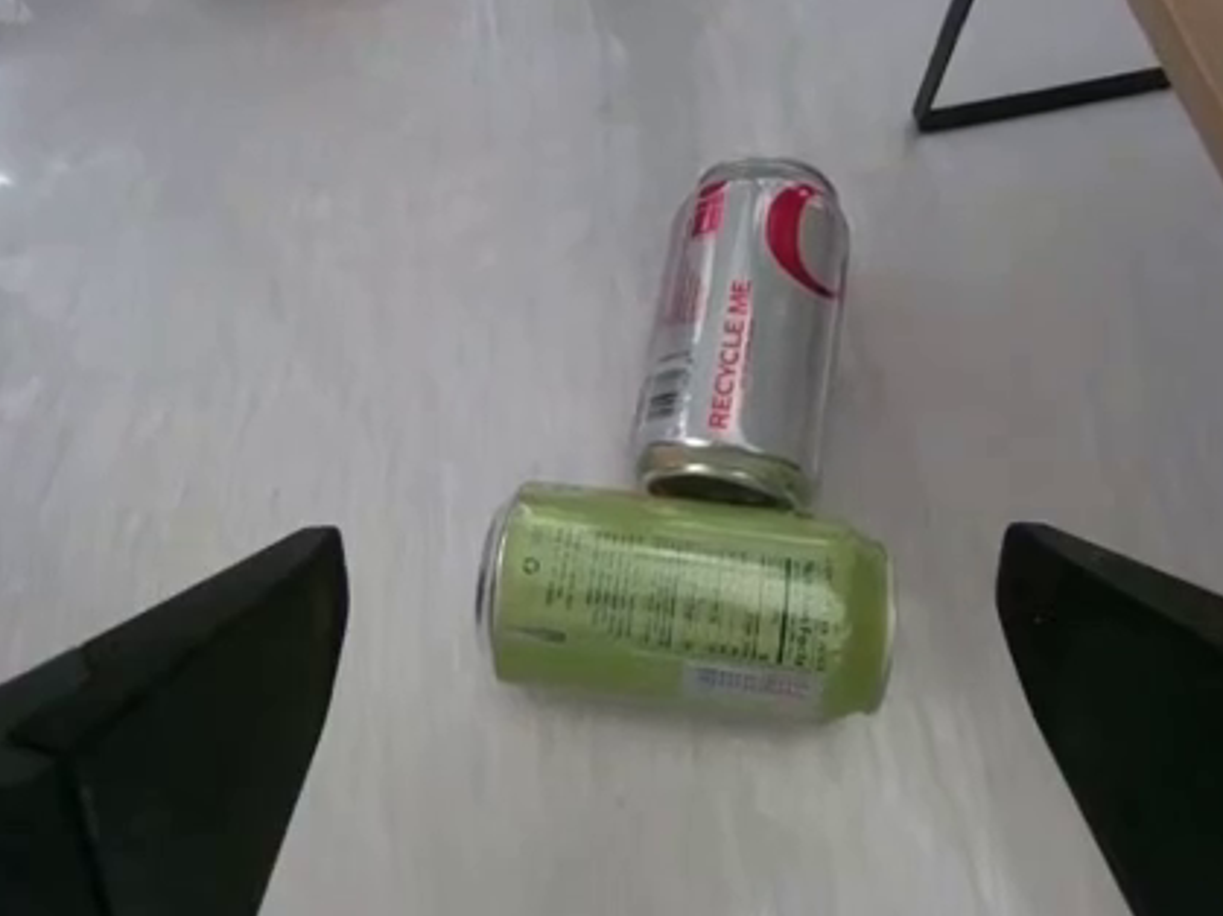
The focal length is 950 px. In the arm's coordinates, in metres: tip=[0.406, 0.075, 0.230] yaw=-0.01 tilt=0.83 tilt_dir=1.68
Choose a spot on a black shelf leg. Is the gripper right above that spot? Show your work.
Black shelf leg: pixel (1040, 103)
Going straight down, the gripper lands at: (703, 787)
Offset right in the image ≈ 0.158 m
Offset up in the image ≈ 0.275 m
Image right, in the arm's axes = (cos(yaw), sin(yaw)) = (cos(-0.01), sin(-0.01)) = (1.000, -0.010)
Image up, in the arm's axes = (-sin(yaw), cos(yaw)) = (0.010, 1.000)
Move = offset right × image right + offset up × image up = 0.158 × (1.000, -0.010) + 0.275 × (0.010, 1.000) = (0.161, 0.273) m
Goal = tip + move = (0.406, 0.075) + (0.161, 0.273) = (0.567, 0.348) m
Distance to move = √(0.161² + 0.273²) = 0.317 m
Lined up (within 0.02 m)? 0.317 ≥ 0.02, so no
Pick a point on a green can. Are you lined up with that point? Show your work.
Green can: pixel (684, 602)
Going straight down, the gripper lands at: (703, 787)
Offset right in the image ≈ -0.002 m
Offset up in the image ≈ 0.044 m
Image right, in the arm's axes = (cos(yaw), sin(yaw)) = (cos(-0.01), sin(-0.01)) = (1.000, -0.010)
Image up, in the arm's axes = (-sin(yaw), cos(yaw)) = (0.010, 1.000)
Move = offset right × image right + offset up × image up = -0.002 × (1.000, -0.010) + 0.044 × (0.010, 1.000) = (-0.002, 0.044) m
Goal = tip + move = (0.406, 0.075) + (-0.002, 0.044) = (0.404, 0.119) m
Distance to move = √((-0.002)² + 0.044²) = 0.044 m
Lined up (within 0.02 m)? 0.044 ≥ 0.02, so no
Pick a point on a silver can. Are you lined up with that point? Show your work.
Silver can: pixel (742, 334)
Going straight down, the gripper lands at: (703, 787)
Offset right in the image ≈ 0.020 m
Offset up in the image ≈ 0.130 m
Image right, in the arm's axes = (cos(yaw), sin(yaw)) = (cos(-0.01), sin(-0.01)) = (1.000, -0.010)
Image up, in the arm's axes = (-sin(yaw), cos(yaw)) = (0.010, 1.000)
Move = offset right × image right + offset up × image up = 0.020 × (1.000, -0.010) + 0.130 × (0.010, 1.000) = (0.021, 0.130) m
Goal = tip + move = (0.406, 0.075) + (0.021, 0.130) = (0.427, 0.205) m
Distance to move = √(0.021² + 0.130²) = 0.132 m
Lined up (within 0.02 m)? 0.132 ≥ 0.02, so no
